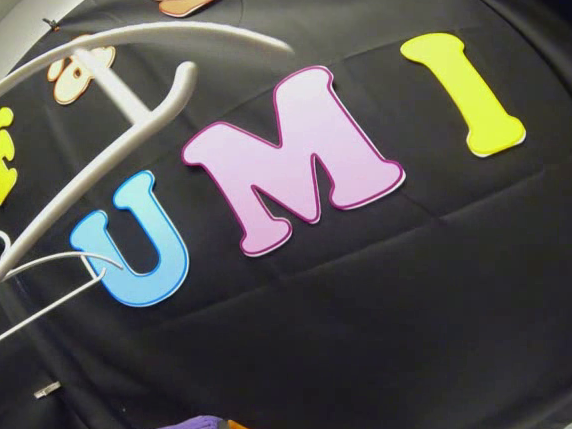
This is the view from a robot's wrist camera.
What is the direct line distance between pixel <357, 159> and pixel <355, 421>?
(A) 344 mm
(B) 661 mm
(B) 661 mm
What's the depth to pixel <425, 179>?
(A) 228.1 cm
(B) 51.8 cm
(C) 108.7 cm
(B) 51.8 cm
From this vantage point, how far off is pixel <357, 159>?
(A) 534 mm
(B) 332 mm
(A) 534 mm
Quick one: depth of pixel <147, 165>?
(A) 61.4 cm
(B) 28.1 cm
(A) 61.4 cm
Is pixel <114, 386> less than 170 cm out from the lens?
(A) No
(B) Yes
(B) Yes
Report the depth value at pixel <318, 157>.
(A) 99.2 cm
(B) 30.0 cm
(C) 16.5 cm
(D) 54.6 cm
(D) 54.6 cm
